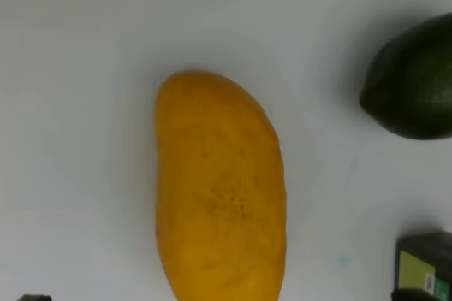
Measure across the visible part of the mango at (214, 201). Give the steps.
Physical span ≈ 6.0 cm
Edges: (155, 202), (285, 201)
Span in the image = √((285 - 155)² + (202 - 201)²) = 130 px
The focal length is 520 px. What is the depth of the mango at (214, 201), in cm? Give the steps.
Depth = focal length · physical span / span in the image = 520 · 6.0 / 130 = 24.0 cm
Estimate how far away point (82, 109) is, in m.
0.257
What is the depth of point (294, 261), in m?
0.287
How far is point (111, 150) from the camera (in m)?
0.262
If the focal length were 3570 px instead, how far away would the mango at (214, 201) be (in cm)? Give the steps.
Depth = focal length · physical span / span in the image = 3570 · 6.0 / 130 = 164.8 cm
